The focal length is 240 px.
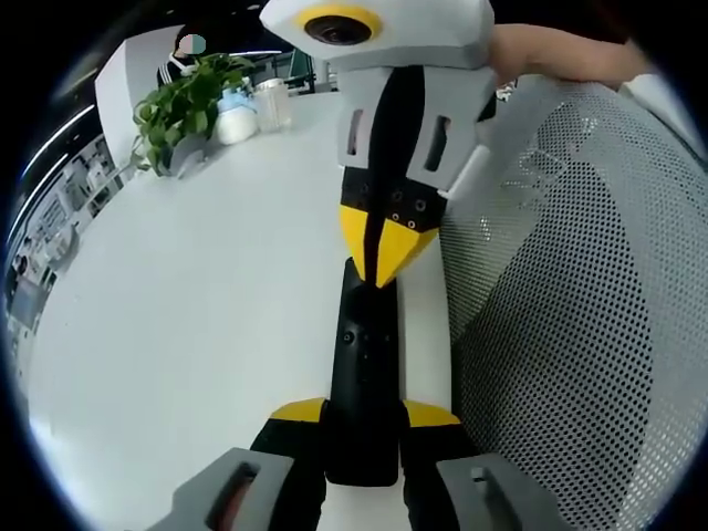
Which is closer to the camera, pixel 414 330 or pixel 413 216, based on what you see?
pixel 413 216

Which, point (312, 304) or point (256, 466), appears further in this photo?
point (312, 304)

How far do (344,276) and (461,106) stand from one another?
140 mm

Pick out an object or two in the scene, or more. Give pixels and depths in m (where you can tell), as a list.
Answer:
- potted plant (183, 105)
- white table (199, 299): 0.172 m
- black remote (361, 360): 0.123 m

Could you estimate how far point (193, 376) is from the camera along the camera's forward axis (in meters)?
0.13

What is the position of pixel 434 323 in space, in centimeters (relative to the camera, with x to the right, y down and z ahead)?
(4.8, 2.9, 15.6)

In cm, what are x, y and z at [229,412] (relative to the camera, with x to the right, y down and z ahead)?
(-9.0, 8.7, 11.8)

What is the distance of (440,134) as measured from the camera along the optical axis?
0.290 ft

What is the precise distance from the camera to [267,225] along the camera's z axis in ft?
0.74

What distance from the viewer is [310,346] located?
0.15 meters

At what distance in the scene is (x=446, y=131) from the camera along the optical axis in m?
0.09

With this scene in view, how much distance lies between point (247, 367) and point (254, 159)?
36.8cm

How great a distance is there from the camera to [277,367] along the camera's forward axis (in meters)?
0.14

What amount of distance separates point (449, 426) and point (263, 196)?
0.30 m

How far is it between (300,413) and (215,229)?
0.776 ft

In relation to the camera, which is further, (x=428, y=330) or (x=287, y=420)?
(x=428, y=330)

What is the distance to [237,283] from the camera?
18.1cm

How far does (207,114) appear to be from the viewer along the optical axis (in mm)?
341
